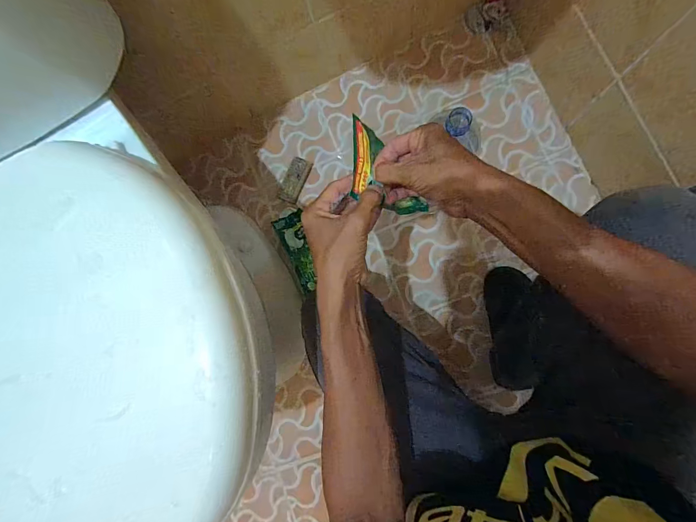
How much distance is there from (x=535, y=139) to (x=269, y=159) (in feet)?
1.924

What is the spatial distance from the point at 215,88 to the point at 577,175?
0.759 m

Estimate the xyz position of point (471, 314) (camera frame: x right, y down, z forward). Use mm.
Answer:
(261, 114, 695)

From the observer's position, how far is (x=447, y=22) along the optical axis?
27.93 inches

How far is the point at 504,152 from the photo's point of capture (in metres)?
0.710

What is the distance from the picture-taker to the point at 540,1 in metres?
0.612

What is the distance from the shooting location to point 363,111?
0.760 m

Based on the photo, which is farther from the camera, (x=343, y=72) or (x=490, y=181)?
(x=343, y=72)

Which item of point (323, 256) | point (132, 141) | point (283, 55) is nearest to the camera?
point (323, 256)

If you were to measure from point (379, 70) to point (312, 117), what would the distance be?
186 mm

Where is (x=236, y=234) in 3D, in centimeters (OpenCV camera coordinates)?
(-24.1, -5.8, 71.8)

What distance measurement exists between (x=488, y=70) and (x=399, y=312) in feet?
1.867

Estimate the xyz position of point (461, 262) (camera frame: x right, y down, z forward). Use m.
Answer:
(0.242, 0.003, 0.705)

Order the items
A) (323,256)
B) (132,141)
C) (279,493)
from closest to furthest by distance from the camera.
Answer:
(323,256) → (132,141) → (279,493)

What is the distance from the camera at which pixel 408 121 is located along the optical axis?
0.740 m

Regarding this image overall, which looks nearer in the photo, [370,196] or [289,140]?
[370,196]

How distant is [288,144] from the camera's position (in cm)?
77.0

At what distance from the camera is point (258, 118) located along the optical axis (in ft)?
2.537

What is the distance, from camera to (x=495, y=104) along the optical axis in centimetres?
71.0

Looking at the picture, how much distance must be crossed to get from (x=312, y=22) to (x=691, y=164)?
0.652m

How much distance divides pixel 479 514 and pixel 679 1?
638 millimetres

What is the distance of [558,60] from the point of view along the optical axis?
0.630 metres

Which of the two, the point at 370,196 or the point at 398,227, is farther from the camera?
the point at 398,227
